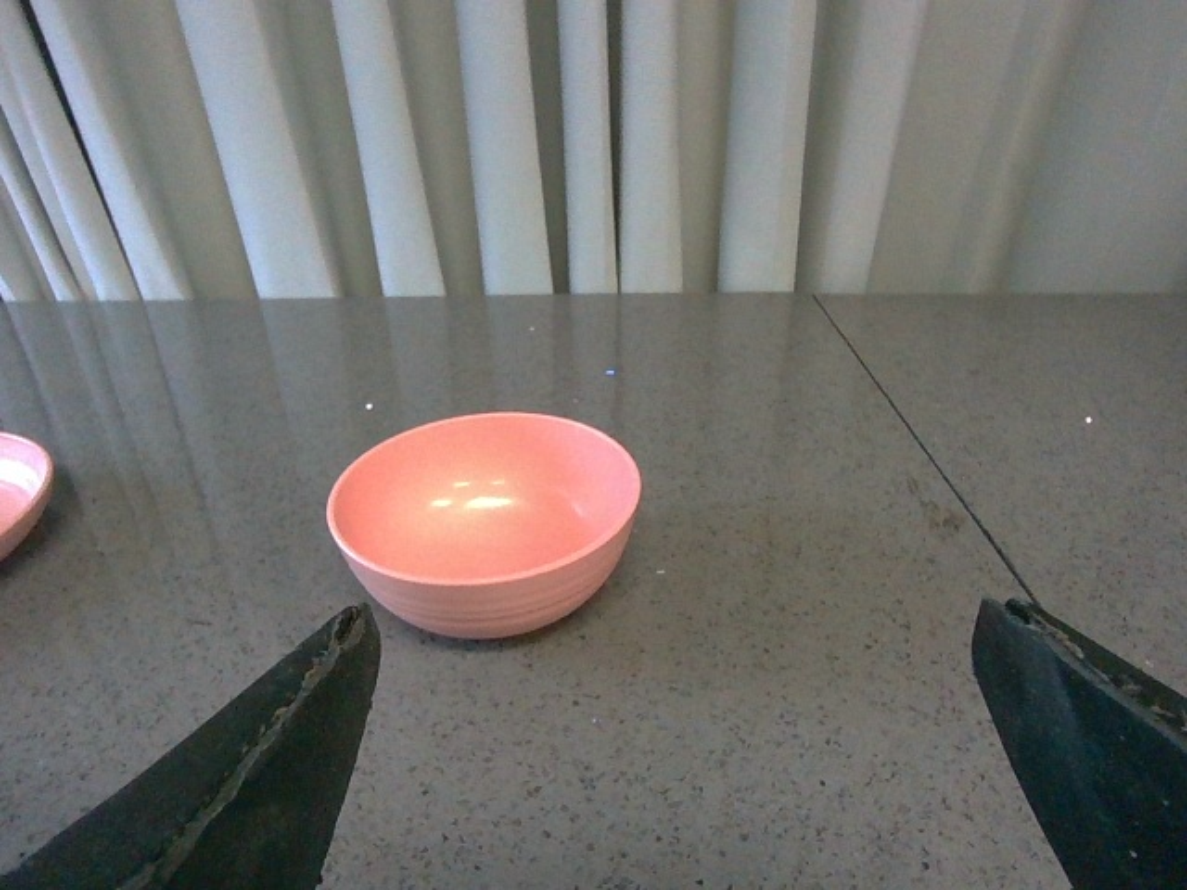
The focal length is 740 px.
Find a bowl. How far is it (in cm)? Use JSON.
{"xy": [486, 521], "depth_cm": 38.8}
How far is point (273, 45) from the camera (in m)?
0.626
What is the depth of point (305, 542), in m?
0.385
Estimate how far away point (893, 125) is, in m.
0.651
